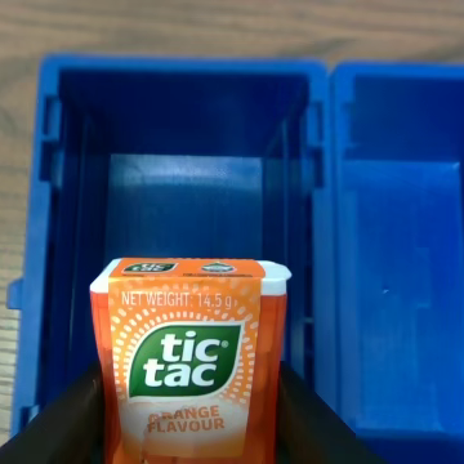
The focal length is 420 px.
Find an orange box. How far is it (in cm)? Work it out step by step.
Position in the image: (188, 313)
Edge pixels: (101, 360), (279, 360)
Size in pixels = 279 - 101 = 178 px
True size ≈ 3.2 cm
Depth = focal length · true size / size in pixels = 420 · 3.2 / 178 = 7.6 cm
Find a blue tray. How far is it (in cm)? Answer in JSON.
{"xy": [352, 174], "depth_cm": 21.4}
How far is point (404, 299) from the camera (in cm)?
20.5
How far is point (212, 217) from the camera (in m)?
0.213
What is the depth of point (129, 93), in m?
0.160
